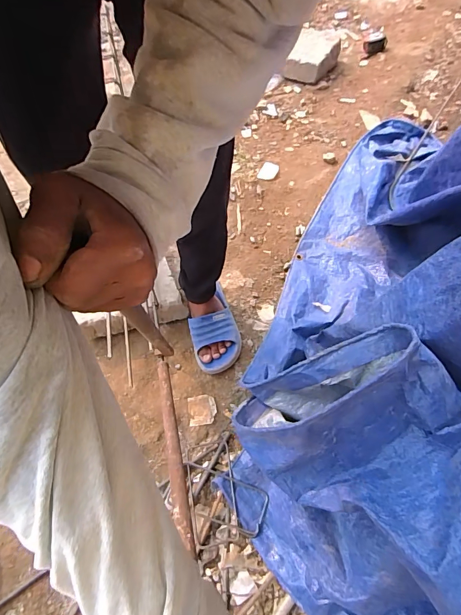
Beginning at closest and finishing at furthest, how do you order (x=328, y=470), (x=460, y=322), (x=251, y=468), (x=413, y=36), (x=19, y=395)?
1. (x=19, y=395)
2. (x=460, y=322)
3. (x=328, y=470)
4. (x=251, y=468)
5. (x=413, y=36)

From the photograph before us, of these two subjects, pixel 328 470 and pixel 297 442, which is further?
pixel 328 470

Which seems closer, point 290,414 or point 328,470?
point 328,470

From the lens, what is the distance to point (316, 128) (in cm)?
130.8

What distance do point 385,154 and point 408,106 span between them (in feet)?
1.051

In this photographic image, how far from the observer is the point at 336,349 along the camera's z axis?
59.2cm

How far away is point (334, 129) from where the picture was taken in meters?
1.299

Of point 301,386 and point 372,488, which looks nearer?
point 372,488

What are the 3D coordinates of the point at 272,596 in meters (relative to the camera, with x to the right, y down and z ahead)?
(0.080, 0.556, 0.655)

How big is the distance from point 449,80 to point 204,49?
1520 mm

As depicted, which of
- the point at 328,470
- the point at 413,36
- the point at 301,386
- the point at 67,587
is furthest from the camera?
the point at 413,36

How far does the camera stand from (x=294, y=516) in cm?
66.7

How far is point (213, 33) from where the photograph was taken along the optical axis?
253 millimetres

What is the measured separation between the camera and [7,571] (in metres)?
0.666

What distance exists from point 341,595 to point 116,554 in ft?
1.849

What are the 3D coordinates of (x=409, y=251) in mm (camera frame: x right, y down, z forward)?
(477, -142, 992)

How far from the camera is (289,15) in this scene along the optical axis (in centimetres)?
26.1

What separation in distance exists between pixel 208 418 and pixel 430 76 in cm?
144.0

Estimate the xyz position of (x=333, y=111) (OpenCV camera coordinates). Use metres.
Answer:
(0.359, -0.679, 1.343)

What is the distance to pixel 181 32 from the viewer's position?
0.254 m

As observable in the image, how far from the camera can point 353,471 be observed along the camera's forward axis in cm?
54.0

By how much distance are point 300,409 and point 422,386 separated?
9.12 inches

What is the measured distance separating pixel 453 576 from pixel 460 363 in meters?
0.271
